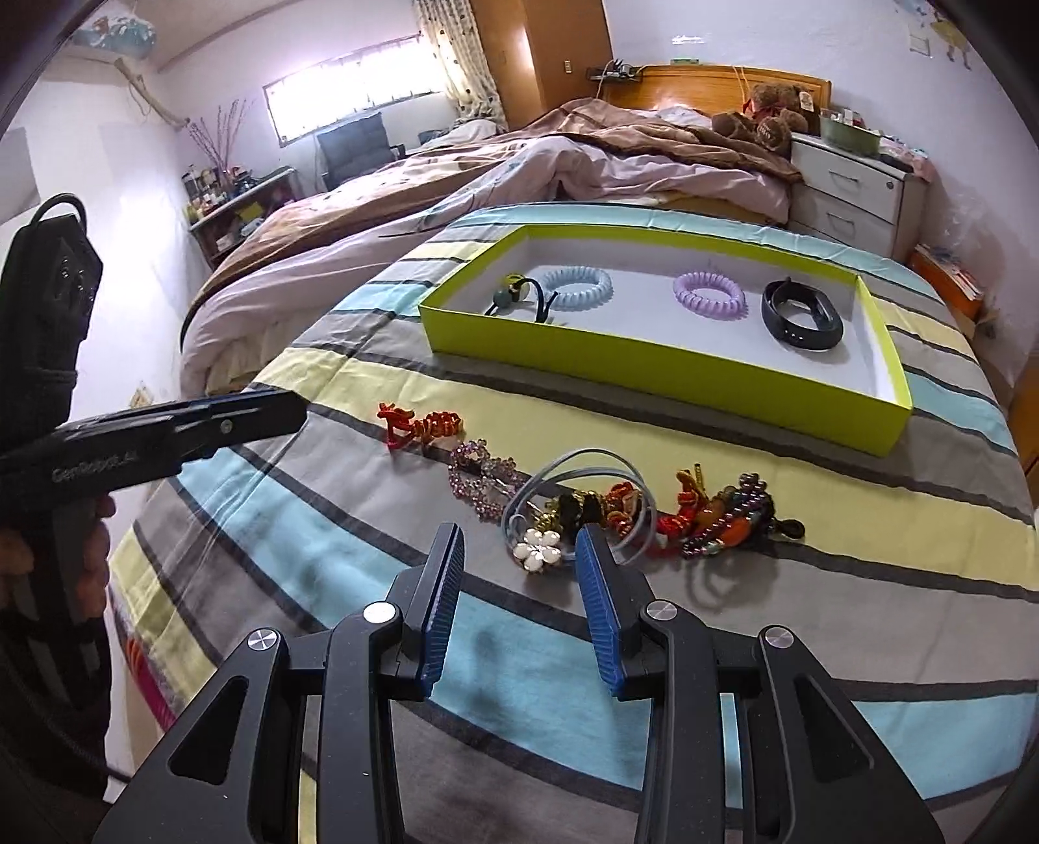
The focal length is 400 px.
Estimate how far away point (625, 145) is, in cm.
83.0
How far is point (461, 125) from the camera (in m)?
2.139
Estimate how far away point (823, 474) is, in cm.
14.3
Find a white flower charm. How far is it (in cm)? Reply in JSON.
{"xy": [539, 552], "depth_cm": 13.5}
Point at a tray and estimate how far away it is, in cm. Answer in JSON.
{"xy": [845, 394], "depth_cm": 13.0}
